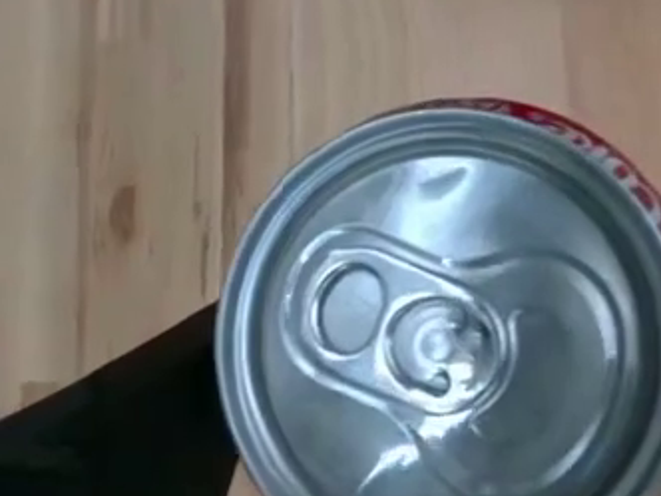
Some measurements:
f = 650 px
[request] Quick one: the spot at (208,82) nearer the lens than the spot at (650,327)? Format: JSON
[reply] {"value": false}
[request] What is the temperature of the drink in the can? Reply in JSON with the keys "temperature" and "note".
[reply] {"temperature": null, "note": "The photo can't show how warm or cold the drink is."}
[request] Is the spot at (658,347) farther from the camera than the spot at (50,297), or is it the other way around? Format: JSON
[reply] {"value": "spot at (50,297)"}
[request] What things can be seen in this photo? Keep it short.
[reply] A drink can, a black object, a wooden surface
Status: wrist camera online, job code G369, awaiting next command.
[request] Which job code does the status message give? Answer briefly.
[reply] G369
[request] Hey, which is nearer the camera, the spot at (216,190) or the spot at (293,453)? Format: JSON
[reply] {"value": "spot at (293,453)"}
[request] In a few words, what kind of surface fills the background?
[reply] Light wood with visible grain
